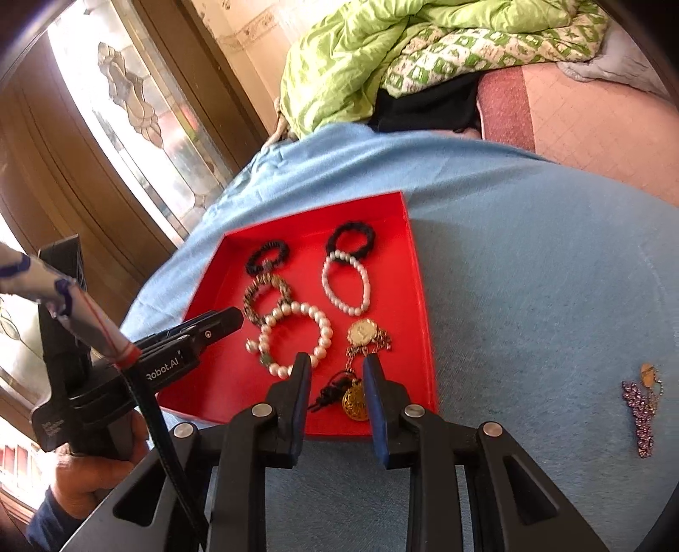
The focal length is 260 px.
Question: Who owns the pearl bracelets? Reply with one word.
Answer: Unknown

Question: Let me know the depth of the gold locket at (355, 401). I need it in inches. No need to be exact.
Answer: 6

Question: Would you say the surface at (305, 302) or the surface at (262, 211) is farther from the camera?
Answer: surface at (262, 211)

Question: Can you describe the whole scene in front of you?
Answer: A shallow red tray with bracelets and gold-coloured jewelry sits on a blue cloth, and a purple beaded piece lies on the cloth to the right. A hand holds another black gripper at the left. Behind are a rumpled green cover, a pinkish padded surface and a wooden frame with decorative glass.

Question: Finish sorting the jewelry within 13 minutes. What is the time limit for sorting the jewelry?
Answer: The time limit is 13 minutes.

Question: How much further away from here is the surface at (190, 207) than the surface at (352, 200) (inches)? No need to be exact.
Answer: 21

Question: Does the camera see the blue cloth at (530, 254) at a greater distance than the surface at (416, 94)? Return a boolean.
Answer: False

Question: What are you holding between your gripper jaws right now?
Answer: Nothing, the jaws are empty.

